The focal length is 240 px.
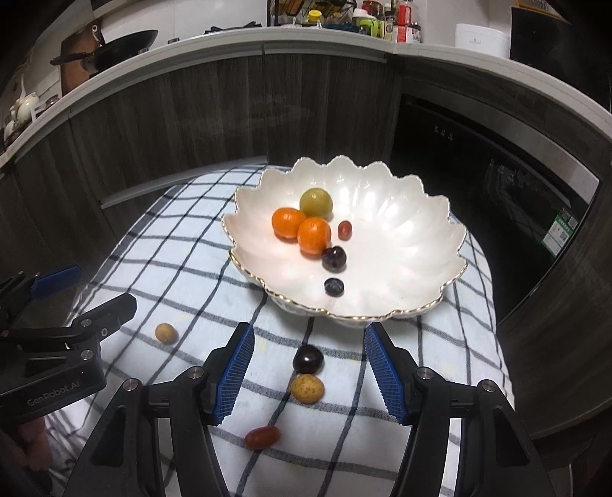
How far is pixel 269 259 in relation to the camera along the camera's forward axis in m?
0.280

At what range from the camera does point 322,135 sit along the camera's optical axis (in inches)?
25.00

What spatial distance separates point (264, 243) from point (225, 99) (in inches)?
18.48

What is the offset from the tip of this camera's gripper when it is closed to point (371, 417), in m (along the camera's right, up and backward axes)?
(0.053, -0.097, -0.039)

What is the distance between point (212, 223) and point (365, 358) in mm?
287

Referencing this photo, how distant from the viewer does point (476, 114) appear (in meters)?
0.331

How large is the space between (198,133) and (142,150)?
6.92 inches

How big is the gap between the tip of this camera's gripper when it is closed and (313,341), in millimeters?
102

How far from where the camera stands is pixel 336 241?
31.1 cm

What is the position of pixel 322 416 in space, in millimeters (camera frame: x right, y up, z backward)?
(11, -130, -171)

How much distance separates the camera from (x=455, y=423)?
0.495 feet

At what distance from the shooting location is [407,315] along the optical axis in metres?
0.184

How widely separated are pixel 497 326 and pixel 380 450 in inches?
18.39

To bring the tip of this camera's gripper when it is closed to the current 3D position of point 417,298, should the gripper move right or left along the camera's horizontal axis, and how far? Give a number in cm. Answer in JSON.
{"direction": "right", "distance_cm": 10.7}

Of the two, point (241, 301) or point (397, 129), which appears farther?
point (397, 129)

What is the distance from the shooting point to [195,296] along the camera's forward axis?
252mm

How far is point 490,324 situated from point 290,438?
25.7 cm

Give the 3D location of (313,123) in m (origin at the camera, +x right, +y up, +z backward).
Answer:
(0.012, 0.409, -0.598)

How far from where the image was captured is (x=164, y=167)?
549mm

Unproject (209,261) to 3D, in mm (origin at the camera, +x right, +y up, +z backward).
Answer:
(-130, 4, -289)

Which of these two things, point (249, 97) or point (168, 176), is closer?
point (249, 97)

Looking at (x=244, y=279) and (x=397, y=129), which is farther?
(x=397, y=129)

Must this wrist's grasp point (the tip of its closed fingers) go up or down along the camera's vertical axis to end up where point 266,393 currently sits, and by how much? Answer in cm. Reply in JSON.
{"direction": "down", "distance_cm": 7.8}

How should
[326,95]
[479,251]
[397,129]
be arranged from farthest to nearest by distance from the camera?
[397,129] → [326,95] → [479,251]

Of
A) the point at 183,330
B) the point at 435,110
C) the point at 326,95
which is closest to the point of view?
the point at 183,330

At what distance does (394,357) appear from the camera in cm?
8.7

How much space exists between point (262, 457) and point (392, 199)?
0.360 meters
